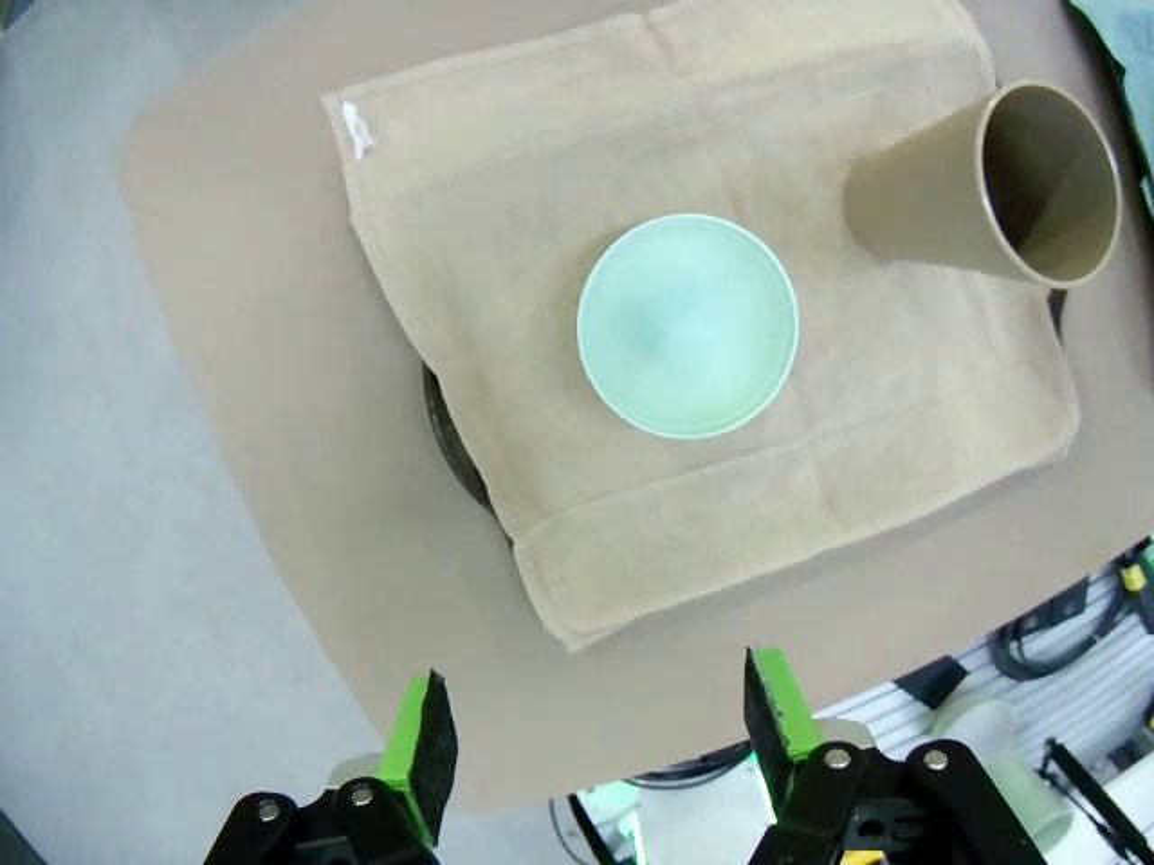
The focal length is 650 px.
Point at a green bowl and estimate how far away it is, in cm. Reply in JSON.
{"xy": [689, 325], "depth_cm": 35.7}
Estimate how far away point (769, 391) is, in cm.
36.3
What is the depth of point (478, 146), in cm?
34.9
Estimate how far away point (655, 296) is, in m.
0.355
